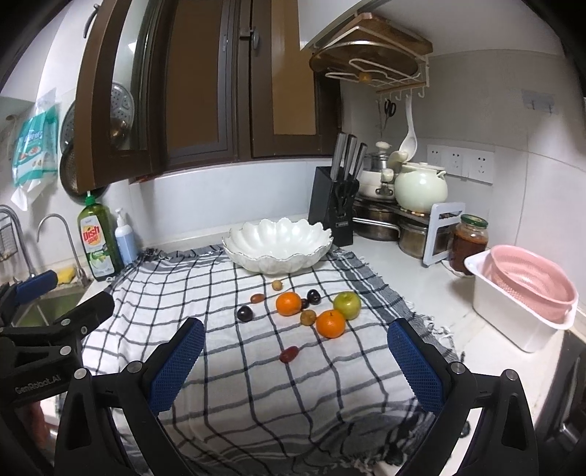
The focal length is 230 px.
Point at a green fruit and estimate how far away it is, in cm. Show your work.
Position in the image: (347, 301)
Edges: (338, 294), (359, 313)
Apparent size = √((359 − 338)² + (313 − 294)²) = 28 px
Actual size ≈ 4.7 cm
Distance = focal length × actual size / apparent size = 230 × 4.7 / 28 = 38.6 cm
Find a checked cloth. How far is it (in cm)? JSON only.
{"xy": [247, 412], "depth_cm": 21.7}
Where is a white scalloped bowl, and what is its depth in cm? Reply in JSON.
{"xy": [284, 246], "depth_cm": 65.8}
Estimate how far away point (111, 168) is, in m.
0.336
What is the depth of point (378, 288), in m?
0.449
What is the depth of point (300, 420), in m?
0.214
